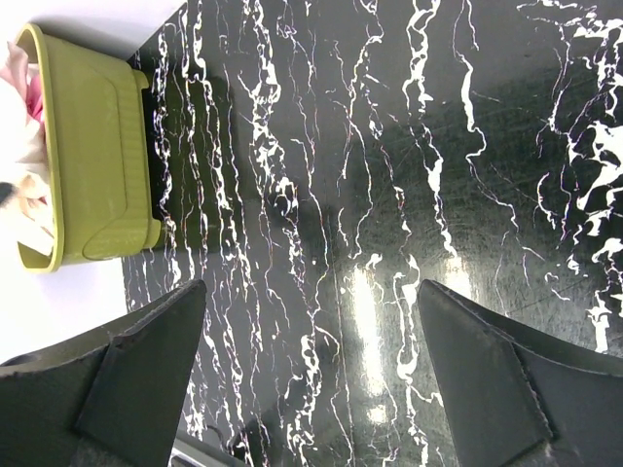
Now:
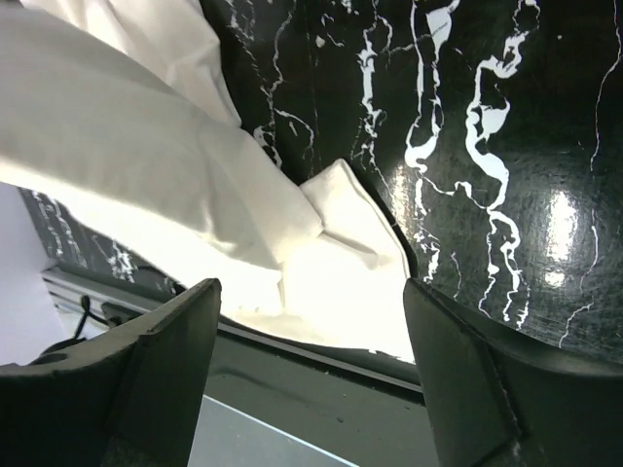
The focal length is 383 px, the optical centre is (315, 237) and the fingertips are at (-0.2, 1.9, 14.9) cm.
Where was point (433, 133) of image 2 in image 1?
[413, 357]
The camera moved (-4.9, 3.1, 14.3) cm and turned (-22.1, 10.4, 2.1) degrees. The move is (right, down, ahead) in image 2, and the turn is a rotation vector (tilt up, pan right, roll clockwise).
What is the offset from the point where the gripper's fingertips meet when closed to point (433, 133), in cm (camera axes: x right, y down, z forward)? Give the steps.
Match in image 1: (413, 357)
Lens distortion: small
Without the rotation = (413, 357) rotated by (22.1, -10.4, -2.1) degrees = (340, 202)
Parallax in x = 340 - 433 = -93 px
Pixels from centre = 340 - 315 = 25 px
Depth = (focal length * move right - pixels from centre * move ahead) / parallax = (383 * (-4.9) - 25 * 14.3) / (-93) = (-1876.7 - 357.5) / (-93) = -2234.2 / (-93) = 24.0 cm
Right of the camera = (x - centre x) * depth / focal length = (433 - 315) * 24.0 / 383 = 7.4 cm
Down from the camera = (y - centre y) * depth / focal length = (133 - 237) * 24.0 / 383 = -6.5 cm
From the fingertips = (right, down, depth) - fingertips = (7.4, -6.5, 24.0) - (-0.2, 1.9, 14.9) = (7.6, -8.4, 9.1) cm
Would closing now pinch that exact spot? no
